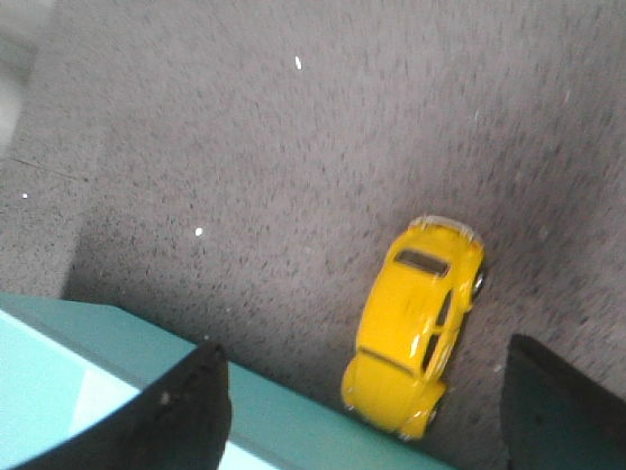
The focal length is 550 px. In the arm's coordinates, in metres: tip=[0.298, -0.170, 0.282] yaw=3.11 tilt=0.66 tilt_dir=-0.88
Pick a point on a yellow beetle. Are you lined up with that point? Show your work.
Yellow beetle: pixel (428, 283)
Going straight down, the gripper lands at: (507, 361)
Gap right in the picture ≈ -0.027 m
Gap up in the picture ≈ 0.033 m
Picture right, in the arm's axes = (cos(yaw), sin(yaw)) = (cos(3.11), sin(3.11)) = (-1.000, 0.032)
Picture up, in the arm's axes = (-sin(yaw), cos(yaw)) = (-0.032, -1.000)
Move = gap right × picture right + gap up × picture up = -0.027 × (-1.000, 0.032) + 0.033 × (-0.032, -1.000) = (0.026, -0.034) m
Target = tip + move = (0.298, -0.170) + (0.026, -0.034) = (0.324, -0.204) m
Length of the move = √(0.026² + (-0.034)²) = 0.043 m
Lined up (within 0.02 m)? 0.043 ≥ 0.02, so no
